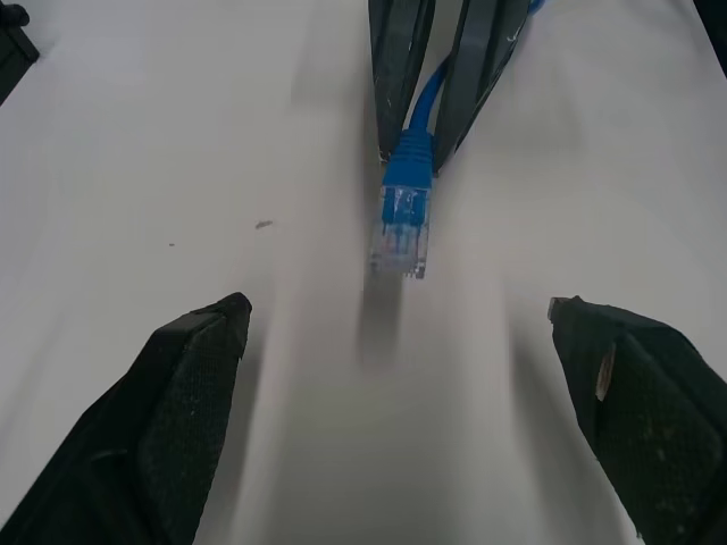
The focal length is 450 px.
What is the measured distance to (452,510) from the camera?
0.104 meters

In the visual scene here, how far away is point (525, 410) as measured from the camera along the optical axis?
0.115 m

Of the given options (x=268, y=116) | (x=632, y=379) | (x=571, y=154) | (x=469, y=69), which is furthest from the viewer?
(x=268, y=116)

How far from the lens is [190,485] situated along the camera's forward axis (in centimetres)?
7.0

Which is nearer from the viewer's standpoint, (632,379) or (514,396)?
(632,379)

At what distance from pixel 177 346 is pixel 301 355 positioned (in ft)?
0.190

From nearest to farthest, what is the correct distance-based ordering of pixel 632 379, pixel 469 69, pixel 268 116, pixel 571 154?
pixel 632 379
pixel 469 69
pixel 571 154
pixel 268 116

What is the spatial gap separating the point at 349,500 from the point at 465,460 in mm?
30

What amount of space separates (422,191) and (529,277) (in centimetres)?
5.3

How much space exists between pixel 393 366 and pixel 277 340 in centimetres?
3.5

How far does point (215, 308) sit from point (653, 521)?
0.084m

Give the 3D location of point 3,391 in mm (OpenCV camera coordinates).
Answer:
(-105, 34, 129)

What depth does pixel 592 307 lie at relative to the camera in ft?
0.286

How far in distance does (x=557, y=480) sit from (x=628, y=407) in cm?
4.4

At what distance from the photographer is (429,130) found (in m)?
0.132

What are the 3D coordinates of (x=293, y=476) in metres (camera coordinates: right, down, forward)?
(-0.017, 0.050, 0.111)

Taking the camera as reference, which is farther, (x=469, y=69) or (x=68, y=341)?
(x=68, y=341)

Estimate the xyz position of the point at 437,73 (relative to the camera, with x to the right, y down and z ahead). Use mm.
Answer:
(21, -58, 129)

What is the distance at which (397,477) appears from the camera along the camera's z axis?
0.357 ft

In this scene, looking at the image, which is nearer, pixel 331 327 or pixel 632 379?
pixel 632 379

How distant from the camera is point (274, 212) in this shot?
6.17 inches

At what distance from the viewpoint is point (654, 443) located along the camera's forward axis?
6.6 centimetres

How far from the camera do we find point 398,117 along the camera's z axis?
0.107 m
